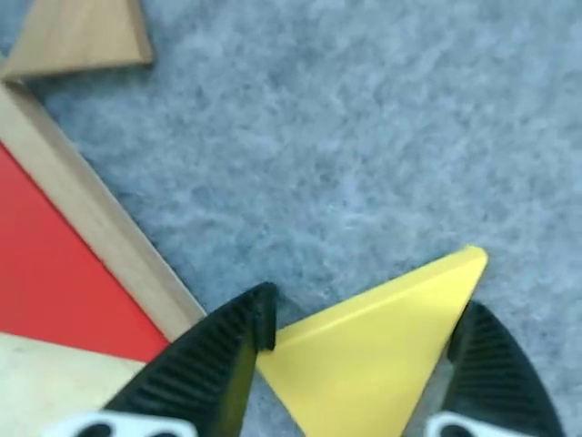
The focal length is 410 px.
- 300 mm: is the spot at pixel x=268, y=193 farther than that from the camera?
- no
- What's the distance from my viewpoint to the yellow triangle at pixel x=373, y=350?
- Looks like 110 mm.
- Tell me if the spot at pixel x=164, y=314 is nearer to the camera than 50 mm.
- no
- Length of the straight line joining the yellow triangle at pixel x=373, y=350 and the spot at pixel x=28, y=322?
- Looks like 96 mm.
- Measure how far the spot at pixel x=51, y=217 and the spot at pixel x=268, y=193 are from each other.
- About 54 mm, straight-line.
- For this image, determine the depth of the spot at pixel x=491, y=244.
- Looks like 105 mm.
